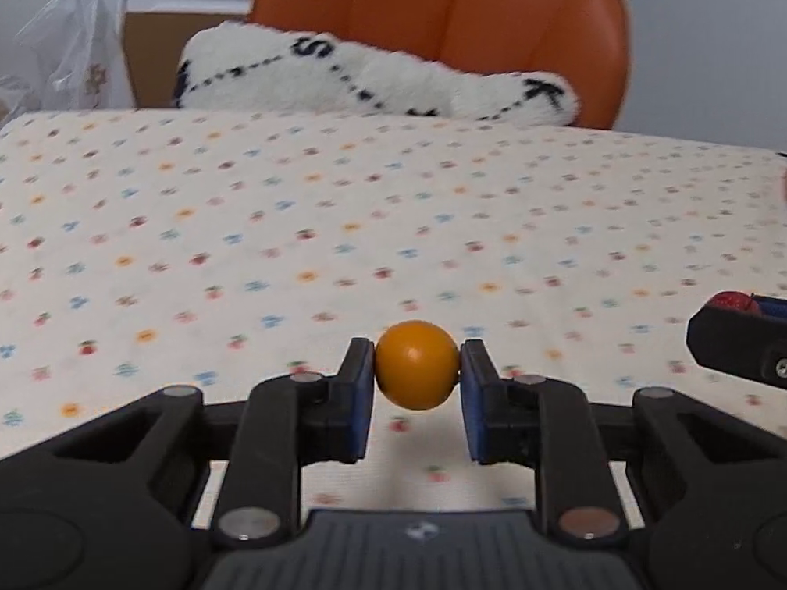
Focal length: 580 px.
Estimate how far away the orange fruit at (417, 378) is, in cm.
16.1
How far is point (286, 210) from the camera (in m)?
0.31
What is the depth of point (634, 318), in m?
0.29
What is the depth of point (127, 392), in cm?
19.4
